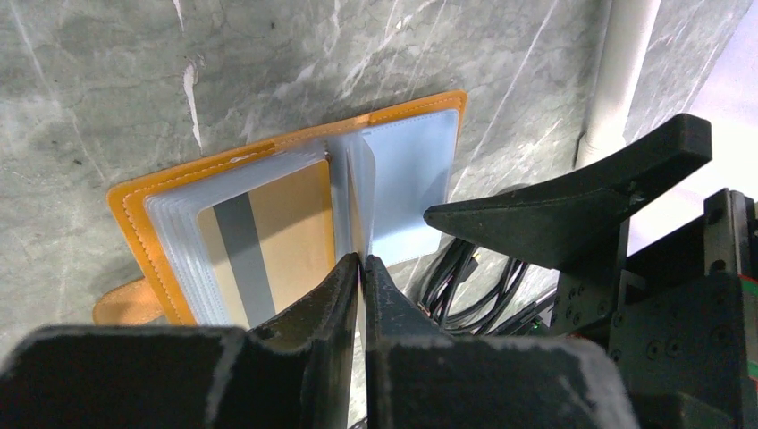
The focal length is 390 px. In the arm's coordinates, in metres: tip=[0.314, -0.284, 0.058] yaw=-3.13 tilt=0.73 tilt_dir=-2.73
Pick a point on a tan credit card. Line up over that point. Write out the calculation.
Tan credit card: pixel (268, 241)
Where the gripper would land: (320, 225)
Error right in the image ~ -0.024 m
Error up in the image ~ 0.004 m
Image right, in the arm's axes = (cos(yaw), sin(yaw)) = (cos(-3.13), sin(-3.13)) = (-1.000, -0.012)
Image up, in the arm's axes = (-sin(yaw), cos(yaw)) = (0.012, -1.000)
Move = error right * image right + error up * image up = -0.024 * (-1.000, -0.012) + 0.004 * (0.012, -1.000) = (0.024, -0.004) m
Target = tip + move = (0.314, -0.284) + (0.024, -0.004) = (0.338, -0.288) m
Distance to move = sqrt(0.024**2 + (-0.004)**2) = 0.024 m
Already lined up (within 0.02 m)? 0.024 >= 0.02, so no
